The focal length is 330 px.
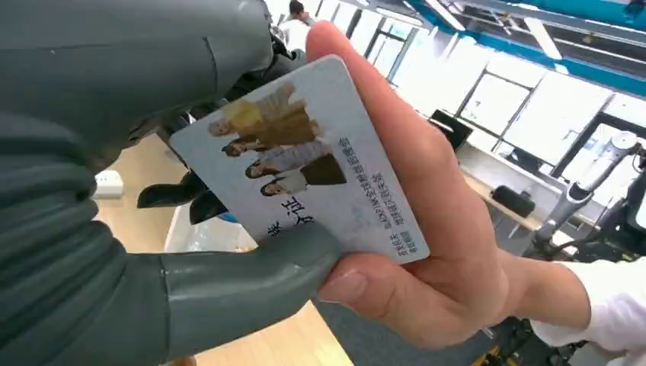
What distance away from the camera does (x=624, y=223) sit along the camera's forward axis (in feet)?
4.35

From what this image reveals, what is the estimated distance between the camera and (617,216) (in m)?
1.34

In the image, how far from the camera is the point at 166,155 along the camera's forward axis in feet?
2.52

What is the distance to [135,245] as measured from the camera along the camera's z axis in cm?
49.3
